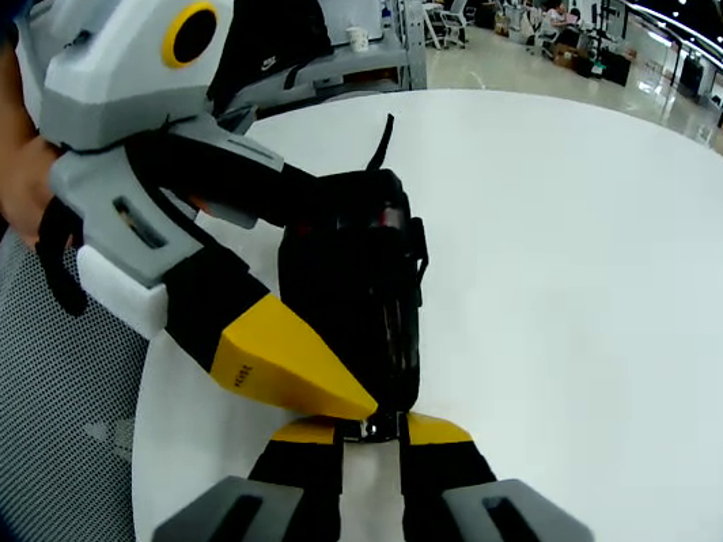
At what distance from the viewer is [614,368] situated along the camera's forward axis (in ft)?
0.36

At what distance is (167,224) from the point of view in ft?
0.23

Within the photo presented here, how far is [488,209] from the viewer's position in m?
0.19

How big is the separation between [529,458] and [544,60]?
4.82m

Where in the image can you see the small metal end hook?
[371, 421]

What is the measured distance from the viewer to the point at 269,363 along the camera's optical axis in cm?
6.5

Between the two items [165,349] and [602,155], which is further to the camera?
[602,155]

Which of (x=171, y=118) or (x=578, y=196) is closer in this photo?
(x=171, y=118)

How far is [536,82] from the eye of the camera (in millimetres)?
2167

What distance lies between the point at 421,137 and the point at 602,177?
0.632 ft

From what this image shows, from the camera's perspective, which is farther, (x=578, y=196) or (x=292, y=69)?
(x=292, y=69)

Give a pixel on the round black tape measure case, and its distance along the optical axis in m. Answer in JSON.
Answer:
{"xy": [351, 284], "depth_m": 0.087}

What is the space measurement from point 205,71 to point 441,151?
210 mm

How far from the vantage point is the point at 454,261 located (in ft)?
0.57

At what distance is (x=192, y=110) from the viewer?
105 mm

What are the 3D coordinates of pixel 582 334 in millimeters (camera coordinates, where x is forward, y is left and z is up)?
(129, -129, -37)

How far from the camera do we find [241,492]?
5.0 cm

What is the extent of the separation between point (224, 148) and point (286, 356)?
0.10 m

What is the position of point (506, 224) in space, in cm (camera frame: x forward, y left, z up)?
(18.3, -10.2, 3.3)
